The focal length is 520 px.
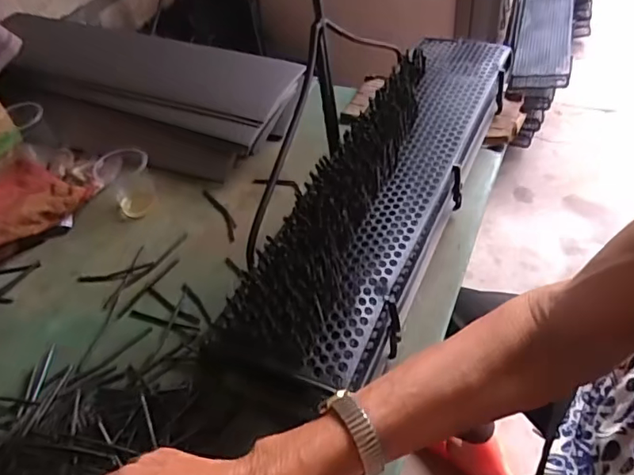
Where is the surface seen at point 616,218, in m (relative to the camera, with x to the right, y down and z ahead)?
(0.860, -0.054, 1.428)

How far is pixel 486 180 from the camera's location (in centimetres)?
70.3

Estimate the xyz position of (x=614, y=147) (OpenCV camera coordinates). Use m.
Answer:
(0.948, -0.287, 1.582)

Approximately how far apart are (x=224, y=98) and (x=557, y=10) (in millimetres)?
1163

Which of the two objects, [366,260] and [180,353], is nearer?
[366,260]

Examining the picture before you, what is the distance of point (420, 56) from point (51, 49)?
63.2cm

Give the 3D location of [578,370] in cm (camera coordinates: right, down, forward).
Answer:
(18.1, 9.2, 34.5)

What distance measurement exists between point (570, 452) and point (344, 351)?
24.6 cm

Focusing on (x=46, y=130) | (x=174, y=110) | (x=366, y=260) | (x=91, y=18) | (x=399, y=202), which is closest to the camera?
(x=366, y=260)

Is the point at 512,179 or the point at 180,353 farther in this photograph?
the point at 512,179

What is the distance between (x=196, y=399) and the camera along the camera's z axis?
52.3 cm

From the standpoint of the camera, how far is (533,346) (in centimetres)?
34.1

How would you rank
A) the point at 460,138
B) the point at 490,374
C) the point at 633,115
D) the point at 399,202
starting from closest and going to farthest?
the point at 490,374
the point at 399,202
the point at 460,138
the point at 633,115

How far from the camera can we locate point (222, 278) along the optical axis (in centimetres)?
64.5

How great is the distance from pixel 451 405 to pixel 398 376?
0.132 ft

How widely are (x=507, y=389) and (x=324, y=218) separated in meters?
0.243

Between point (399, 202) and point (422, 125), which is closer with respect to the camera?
point (399, 202)

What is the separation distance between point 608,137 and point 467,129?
4.119ft

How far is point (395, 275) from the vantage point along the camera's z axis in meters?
0.487

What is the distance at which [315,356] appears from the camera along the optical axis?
1.445ft

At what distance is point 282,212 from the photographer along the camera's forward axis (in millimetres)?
694

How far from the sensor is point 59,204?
720 mm

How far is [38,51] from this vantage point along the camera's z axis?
92.0cm
